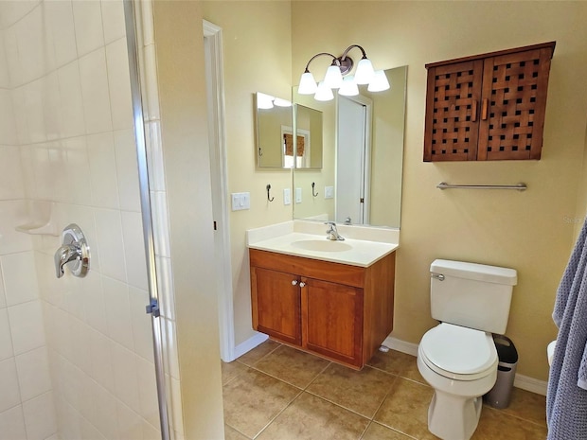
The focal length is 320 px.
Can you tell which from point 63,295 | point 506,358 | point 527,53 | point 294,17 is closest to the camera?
point 63,295

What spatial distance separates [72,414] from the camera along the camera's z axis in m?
1.35

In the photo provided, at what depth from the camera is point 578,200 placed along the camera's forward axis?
1615 millimetres

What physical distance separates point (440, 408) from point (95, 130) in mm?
1866

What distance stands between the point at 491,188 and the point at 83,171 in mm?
1963

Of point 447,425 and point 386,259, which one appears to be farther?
point 386,259

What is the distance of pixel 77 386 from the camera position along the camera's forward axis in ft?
4.18

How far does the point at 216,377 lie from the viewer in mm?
963

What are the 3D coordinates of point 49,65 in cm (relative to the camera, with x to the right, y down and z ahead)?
(-78, -49, 103)

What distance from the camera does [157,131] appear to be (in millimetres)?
761

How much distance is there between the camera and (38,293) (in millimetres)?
1361

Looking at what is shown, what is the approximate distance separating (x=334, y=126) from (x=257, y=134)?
57 centimetres

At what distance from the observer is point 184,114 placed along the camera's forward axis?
79cm

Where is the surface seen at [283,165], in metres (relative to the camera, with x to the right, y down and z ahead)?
(-0.07, -0.42, 2.45)

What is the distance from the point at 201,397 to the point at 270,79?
2047 mm

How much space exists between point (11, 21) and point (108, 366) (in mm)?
1252

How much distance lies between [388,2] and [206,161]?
1.89 metres

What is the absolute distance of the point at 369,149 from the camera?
226cm

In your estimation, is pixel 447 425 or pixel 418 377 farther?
pixel 418 377

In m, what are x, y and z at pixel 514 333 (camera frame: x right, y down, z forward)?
(1.30, 0.67, 1.90)

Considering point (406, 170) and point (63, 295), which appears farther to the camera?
point (406, 170)

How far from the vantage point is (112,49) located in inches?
31.7

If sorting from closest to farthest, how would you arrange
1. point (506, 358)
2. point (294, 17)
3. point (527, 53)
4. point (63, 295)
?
1. point (63, 295)
2. point (527, 53)
3. point (506, 358)
4. point (294, 17)
